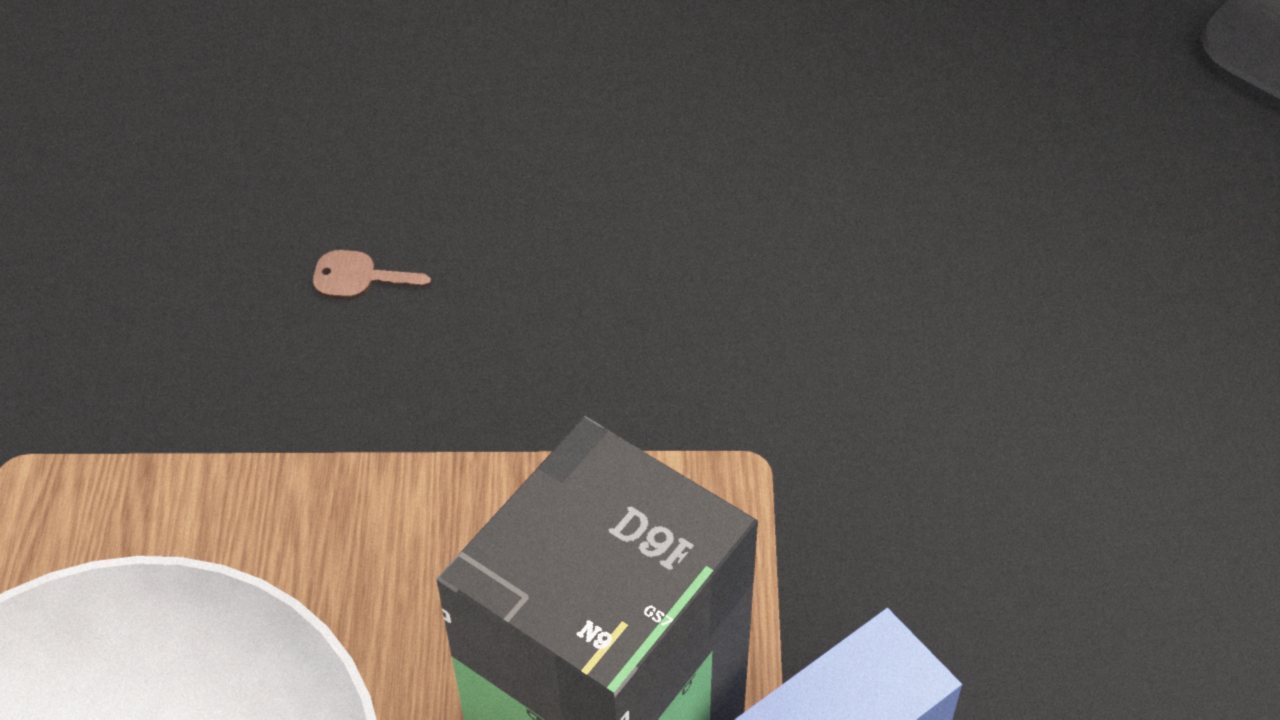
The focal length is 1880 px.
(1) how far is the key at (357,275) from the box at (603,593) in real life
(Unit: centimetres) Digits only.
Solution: 28.1
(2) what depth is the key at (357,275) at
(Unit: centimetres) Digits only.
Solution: 77.9
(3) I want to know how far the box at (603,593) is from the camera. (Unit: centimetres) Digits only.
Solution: 54.1
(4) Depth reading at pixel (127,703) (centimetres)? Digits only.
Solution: 66.0
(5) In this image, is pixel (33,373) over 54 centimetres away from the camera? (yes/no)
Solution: yes
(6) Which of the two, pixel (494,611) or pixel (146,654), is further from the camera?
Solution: pixel (146,654)
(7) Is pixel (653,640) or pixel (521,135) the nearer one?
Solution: pixel (653,640)
